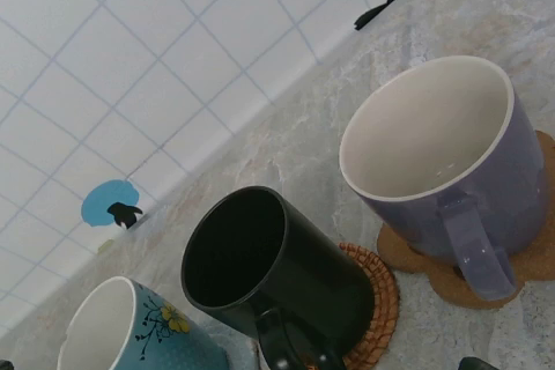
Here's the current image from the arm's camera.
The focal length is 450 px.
The horizontal direction the lavender mug at [442, 155] must move in the image to reach the black mug at [295, 311] is left.
from the camera's view, the black mug at [295, 311] is, relative to the cup, on the right.
Toward the black mug at [295, 311], the woven reddish-brown disc at [362, 357] needs a camera-frame move of 5 centimeters to the left, 4 centimeters up and 3 centimeters back.
